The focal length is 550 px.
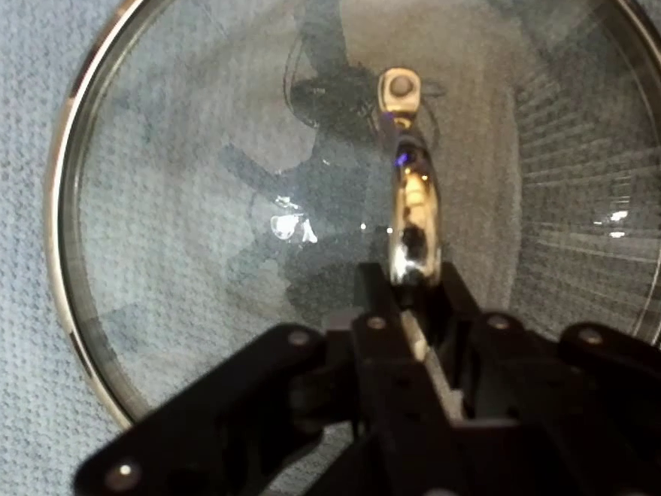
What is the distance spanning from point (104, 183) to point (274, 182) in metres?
0.067

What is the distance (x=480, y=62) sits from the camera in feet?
0.704

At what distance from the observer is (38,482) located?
224 millimetres

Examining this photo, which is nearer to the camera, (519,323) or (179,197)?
(519,323)

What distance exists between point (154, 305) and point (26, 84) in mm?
98

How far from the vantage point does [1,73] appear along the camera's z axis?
8.10 inches

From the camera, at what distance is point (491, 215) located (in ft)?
0.732

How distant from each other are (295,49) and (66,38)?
8.7 centimetres

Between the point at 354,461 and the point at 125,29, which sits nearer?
the point at 354,461

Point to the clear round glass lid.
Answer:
(344, 205)

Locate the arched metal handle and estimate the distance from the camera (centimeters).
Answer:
(416, 205), 15.8 centimeters

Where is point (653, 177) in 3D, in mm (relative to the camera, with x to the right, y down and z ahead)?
(119, -26, 210)

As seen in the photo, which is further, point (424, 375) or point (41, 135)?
point (41, 135)

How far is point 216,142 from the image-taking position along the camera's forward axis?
0.214 m

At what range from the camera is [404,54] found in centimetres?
21.1

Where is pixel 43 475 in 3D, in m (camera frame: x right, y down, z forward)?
(-0.120, 0.095, 0.225)

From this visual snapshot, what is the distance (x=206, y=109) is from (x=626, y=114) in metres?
0.158

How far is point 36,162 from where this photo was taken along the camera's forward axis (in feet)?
0.692

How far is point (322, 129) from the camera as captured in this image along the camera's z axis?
212 mm
